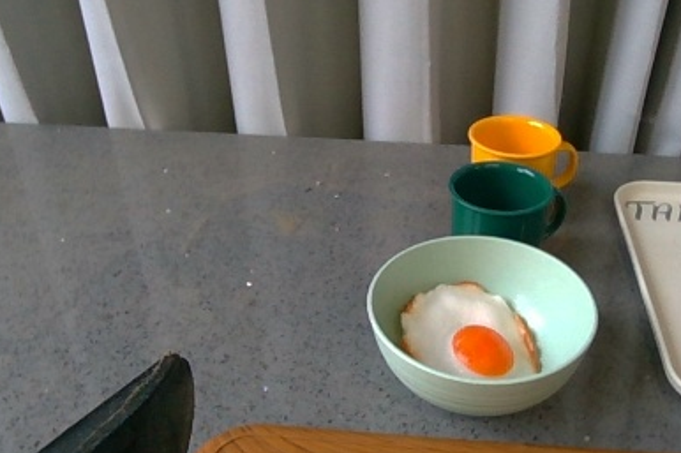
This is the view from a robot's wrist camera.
the pale green bowl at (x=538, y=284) lateral offset from jaws - Right: 7 centimetres.
the pale green bowl along-axis offset from fingertips - 29 centimetres.
